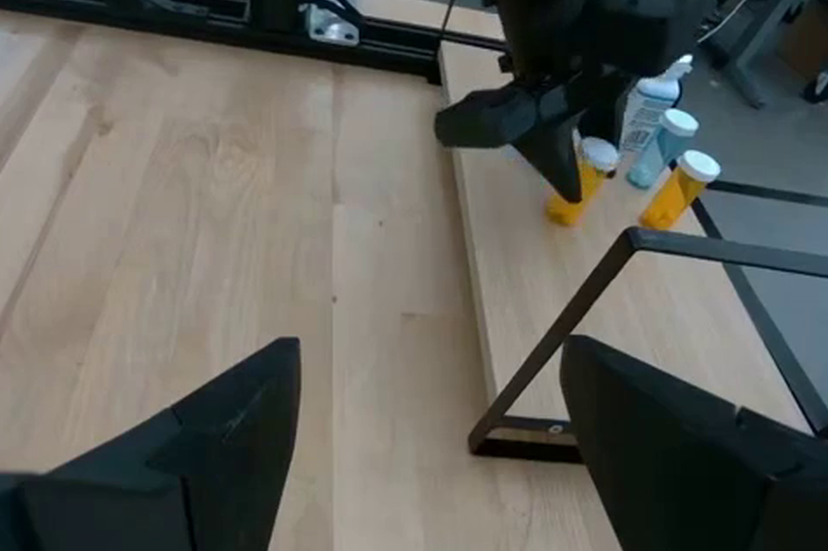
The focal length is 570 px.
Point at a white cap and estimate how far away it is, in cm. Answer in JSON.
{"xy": [699, 164], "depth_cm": 38.1}
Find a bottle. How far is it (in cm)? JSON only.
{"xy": [677, 121], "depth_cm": 41.7}
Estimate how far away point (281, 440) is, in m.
0.091
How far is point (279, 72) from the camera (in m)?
0.542
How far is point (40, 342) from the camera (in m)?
0.315
